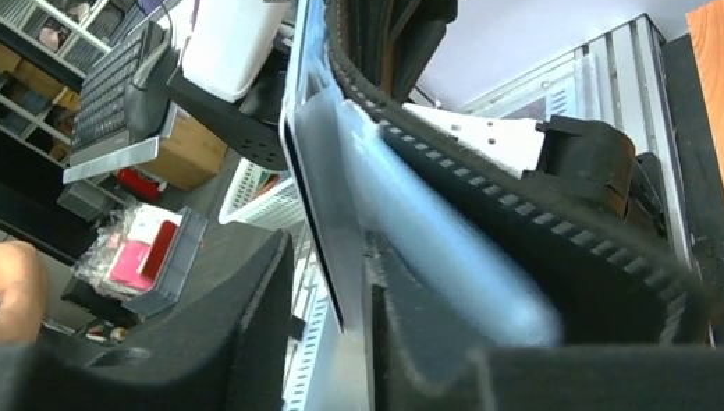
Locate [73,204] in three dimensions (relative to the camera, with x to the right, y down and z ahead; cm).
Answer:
(-203.9, -1.4, 419.6)

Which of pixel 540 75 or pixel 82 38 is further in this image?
pixel 82 38

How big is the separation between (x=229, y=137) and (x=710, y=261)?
40.9cm

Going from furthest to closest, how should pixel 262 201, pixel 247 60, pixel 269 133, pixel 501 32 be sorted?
pixel 262 201 → pixel 501 32 → pixel 269 133 → pixel 247 60

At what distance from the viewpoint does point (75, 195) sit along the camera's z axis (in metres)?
4.209

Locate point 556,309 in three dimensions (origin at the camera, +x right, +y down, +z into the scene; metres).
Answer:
(0.029, 0.015, 0.091)

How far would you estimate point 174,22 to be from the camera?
636mm

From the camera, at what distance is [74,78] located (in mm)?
4102

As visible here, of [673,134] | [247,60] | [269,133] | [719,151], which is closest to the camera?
[247,60]

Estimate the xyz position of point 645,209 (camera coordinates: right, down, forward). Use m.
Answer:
(0.236, 0.003, 0.501)

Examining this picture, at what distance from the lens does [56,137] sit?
4.466 metres

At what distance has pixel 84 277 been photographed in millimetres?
3564

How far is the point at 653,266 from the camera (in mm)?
78

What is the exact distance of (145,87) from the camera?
1.881 ft

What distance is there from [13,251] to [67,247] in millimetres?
3204

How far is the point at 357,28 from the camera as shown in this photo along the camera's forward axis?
0.170 metres

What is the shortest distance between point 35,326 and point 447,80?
0.736 metres

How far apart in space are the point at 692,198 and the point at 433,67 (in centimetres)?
37.3

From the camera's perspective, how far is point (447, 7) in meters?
0.216

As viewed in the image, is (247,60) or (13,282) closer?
(247,60)

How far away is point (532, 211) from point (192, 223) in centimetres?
383.6

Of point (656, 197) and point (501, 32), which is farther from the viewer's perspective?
point (501, 32)

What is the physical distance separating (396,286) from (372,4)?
0.319 ft
